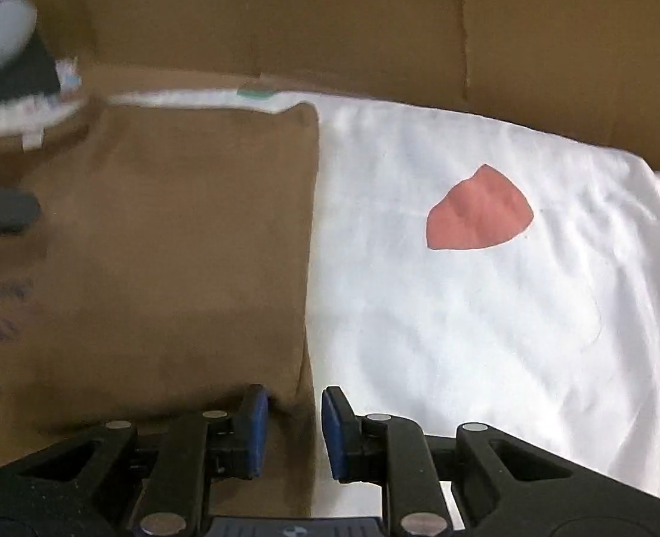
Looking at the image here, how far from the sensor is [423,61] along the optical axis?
0.33 m

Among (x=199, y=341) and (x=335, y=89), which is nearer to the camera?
(x=199, y=341)

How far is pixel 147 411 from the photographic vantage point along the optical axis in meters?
0.16

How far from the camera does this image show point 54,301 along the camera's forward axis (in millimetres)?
224

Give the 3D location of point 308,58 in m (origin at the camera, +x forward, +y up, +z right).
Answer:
(0.368, 0.188, -0.017)

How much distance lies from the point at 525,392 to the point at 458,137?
188 mm

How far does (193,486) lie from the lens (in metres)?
0.06

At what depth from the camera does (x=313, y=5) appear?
0.32 m

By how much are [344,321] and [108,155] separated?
23.0 cm

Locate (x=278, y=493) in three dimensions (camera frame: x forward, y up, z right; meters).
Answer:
(0.143, -0.080, -0.018)

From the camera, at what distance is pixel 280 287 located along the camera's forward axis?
0.703ft

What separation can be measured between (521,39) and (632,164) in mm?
115

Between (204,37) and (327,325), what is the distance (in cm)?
36.0

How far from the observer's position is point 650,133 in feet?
0.83

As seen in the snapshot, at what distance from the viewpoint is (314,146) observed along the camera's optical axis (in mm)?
286

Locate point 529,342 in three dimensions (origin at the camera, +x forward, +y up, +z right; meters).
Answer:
(0.192, -0.033, 0.094)

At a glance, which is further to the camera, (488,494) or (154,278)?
(154,278)

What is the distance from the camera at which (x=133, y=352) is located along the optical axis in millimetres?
196

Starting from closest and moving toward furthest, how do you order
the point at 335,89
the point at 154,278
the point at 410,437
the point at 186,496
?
the point at 186,496
the point at 410,437
the point at 154,278
the point at 335,89

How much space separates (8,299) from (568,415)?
1.041 ft

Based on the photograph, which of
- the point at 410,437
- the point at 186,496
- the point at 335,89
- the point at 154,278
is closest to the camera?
the point at 186,496

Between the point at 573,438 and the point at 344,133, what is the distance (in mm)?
246

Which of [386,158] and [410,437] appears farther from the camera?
[386,158]
